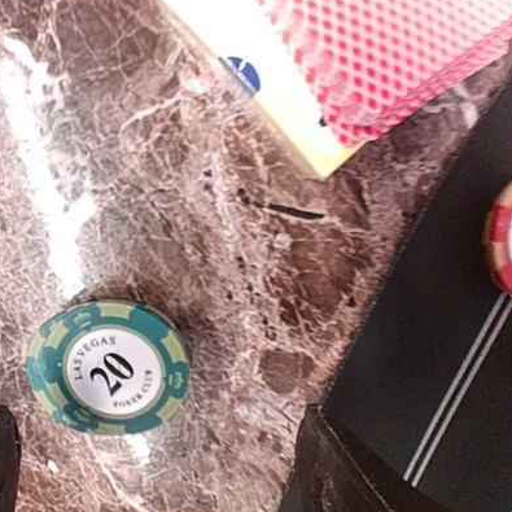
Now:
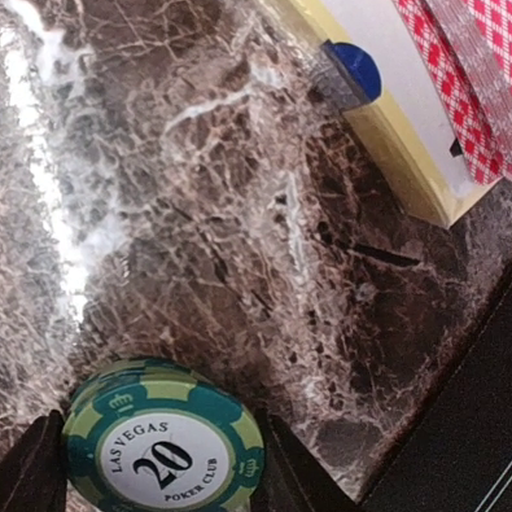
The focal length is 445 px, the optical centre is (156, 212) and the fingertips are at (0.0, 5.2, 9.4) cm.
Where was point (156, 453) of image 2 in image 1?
[107, 363]
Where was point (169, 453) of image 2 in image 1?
[116, 363]
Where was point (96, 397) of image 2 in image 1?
[65, 316]
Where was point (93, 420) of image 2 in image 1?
[62, 334]
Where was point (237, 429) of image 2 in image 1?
[166, 345]
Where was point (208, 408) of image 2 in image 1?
[143, 326]
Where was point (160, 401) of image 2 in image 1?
[109, 318]
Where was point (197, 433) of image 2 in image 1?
[137, 347]
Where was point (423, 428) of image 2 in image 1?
[352, 358]
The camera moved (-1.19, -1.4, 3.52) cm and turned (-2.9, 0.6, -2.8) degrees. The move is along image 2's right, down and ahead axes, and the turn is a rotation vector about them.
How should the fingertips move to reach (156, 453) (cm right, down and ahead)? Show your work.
Same point in image 1: (107, 363)
Lens distortion: too large to triangulate
Estimated depth ~ 7.8 cm
Right of the camera ~ 0.0 cm
Down from the camera ~ 4.7 cm
Offset = (right, down, depth) - fingertips = (0.0, 4.7, 7.8) - (0.0, 5.2, 9.4) = (0.0, -0.5, -1.6) cm
Would closing now pinch that exact spot? maybe
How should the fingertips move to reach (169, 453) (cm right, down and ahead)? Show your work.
Same point in image 1: (116, 363)
Lens distortion: too large to triangulate
Estimated depth ~ 7.8 cm
Right of the camera ~ 0.2 cm
Down from the camera ~ 4.7 cm
Offset = (right, down, depth) - fingertips = (0.2, 4.7, 7.8) - (0.0, 5.2, 9.4) = (0.2, -0.5, -1.6) cm
Would closing now pinch that exact spot? maybe
